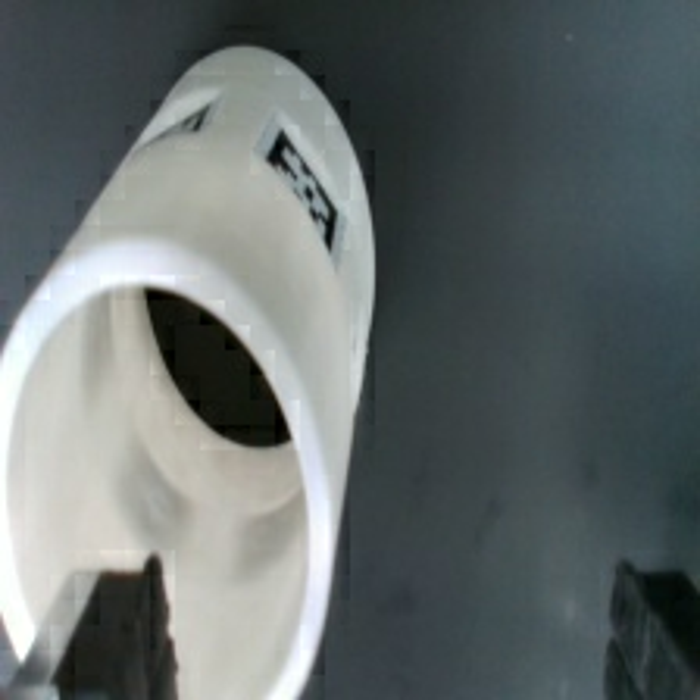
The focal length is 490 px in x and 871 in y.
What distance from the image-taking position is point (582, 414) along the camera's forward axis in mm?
195

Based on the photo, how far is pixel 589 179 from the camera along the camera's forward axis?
179 millimetres

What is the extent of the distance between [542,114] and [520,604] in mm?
114

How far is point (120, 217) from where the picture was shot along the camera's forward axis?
8.5 centimetres

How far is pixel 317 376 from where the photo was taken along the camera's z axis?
0.301 ft

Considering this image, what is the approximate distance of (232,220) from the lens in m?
0.090

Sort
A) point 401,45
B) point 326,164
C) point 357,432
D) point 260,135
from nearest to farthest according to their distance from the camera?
point 260,135 → point 326,164 → point 401,45 → point 357,432

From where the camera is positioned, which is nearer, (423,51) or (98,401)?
(98,401)

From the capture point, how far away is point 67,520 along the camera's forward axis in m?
0.110

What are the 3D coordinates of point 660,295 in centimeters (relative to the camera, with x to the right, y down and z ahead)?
(11.6, -1.0, 18.7)

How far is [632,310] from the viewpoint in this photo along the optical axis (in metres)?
0.188

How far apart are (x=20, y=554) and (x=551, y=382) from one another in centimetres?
17.2

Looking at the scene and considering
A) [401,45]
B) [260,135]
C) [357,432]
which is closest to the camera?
[260,135]

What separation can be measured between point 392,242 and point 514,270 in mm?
46

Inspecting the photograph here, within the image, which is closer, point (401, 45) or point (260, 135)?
point (260, 135)

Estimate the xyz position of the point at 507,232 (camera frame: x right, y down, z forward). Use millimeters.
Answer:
(56, -23, 182)

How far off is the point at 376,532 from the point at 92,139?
135 mm

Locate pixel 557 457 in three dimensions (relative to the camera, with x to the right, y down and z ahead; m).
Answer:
(0.081, 0.026, 0.198)

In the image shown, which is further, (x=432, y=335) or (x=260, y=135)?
(x=432, y=335)

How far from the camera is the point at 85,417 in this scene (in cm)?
12.2

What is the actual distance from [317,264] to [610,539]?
0.526ft

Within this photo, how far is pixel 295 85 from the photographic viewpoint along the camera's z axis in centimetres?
15.6
